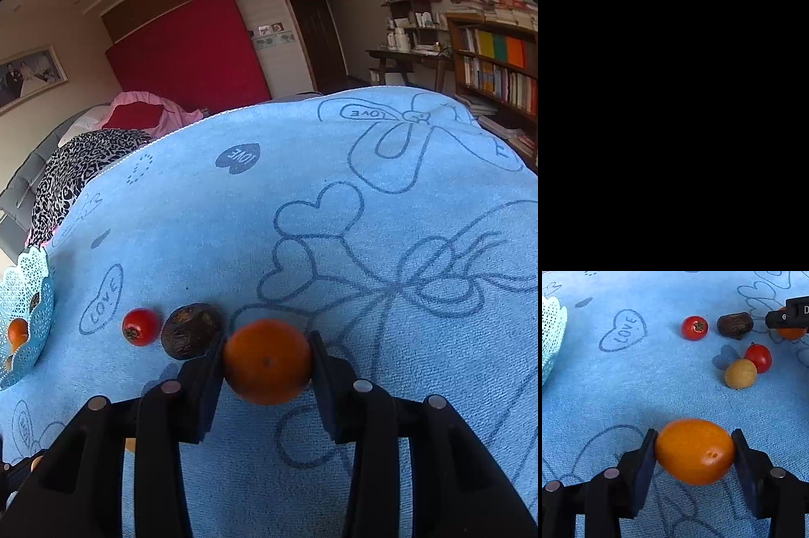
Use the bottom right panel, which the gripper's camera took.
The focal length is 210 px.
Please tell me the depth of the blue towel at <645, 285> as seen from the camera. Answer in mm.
Roughly 313mm.
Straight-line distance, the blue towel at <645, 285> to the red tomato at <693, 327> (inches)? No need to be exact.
Roughly 7in.
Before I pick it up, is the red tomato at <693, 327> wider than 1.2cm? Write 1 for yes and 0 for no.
1
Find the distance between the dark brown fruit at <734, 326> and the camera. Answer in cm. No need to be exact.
Roughly 21cm.
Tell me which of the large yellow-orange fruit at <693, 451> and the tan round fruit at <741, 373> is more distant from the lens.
The tan round fruit.
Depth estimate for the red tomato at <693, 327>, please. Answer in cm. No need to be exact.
Roughly 21cm.
